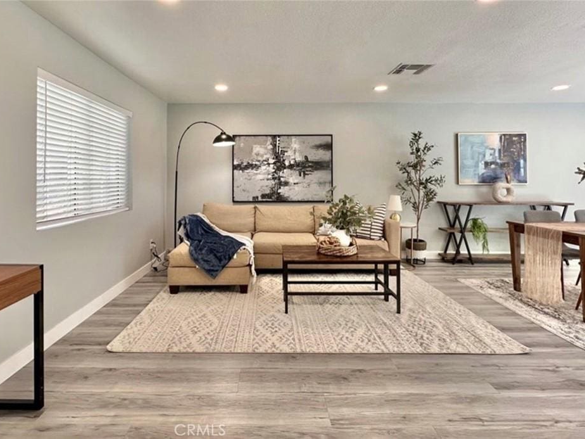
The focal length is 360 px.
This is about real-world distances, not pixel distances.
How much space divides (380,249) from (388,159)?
2300mm

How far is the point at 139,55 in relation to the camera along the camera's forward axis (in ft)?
11.0

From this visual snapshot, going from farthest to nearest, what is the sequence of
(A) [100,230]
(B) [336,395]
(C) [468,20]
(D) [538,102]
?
(D) [538,102] > (A) [100,230] > (C) [468,20] > (B) [336,395]

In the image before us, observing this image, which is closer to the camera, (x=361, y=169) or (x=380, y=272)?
(x=380, y=272)

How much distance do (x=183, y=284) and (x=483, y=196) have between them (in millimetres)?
4744

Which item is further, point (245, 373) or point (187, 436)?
point (245, 373)

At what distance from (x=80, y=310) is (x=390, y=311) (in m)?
2.73

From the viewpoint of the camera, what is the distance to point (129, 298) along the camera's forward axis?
368 cm

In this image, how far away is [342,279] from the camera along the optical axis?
4.46 metres

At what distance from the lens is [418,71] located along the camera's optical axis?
3975mm

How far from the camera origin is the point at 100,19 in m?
2.63

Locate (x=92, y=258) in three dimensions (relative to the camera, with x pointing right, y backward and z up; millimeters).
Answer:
(-1852, -3259, -362)

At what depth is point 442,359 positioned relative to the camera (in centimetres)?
243

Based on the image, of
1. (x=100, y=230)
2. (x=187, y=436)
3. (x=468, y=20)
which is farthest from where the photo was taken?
(x=100, y=230)

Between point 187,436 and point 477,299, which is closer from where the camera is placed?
point 187,436

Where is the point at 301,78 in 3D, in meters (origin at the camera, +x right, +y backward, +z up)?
(0.10, -4.16, 1.64)

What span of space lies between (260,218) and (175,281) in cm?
176

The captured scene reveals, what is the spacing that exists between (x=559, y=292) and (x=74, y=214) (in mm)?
4586

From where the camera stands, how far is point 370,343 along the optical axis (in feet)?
8.69

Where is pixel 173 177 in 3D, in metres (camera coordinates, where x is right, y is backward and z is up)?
(-1.89, -5.63, 0.66)

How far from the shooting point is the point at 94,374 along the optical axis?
2.17 metres

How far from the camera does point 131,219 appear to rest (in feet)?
13.8

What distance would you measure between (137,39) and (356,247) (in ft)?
8.91
